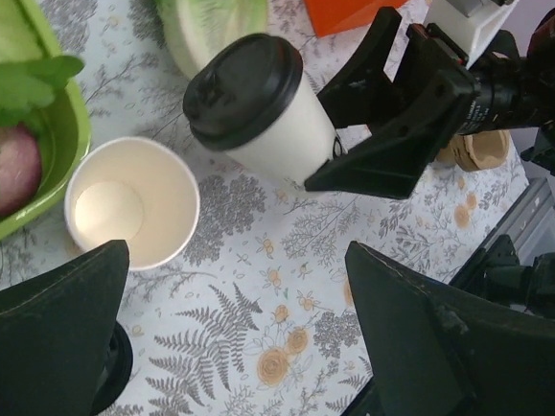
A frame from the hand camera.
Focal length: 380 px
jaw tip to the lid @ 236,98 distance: 12cm.
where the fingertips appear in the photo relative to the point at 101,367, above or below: Above.
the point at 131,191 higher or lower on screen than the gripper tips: Higher.
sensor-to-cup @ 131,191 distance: 35cm.
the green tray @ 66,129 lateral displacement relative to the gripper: Left 13cm.
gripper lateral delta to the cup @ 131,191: Left 10cm.
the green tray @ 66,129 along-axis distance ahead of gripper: 14cm.
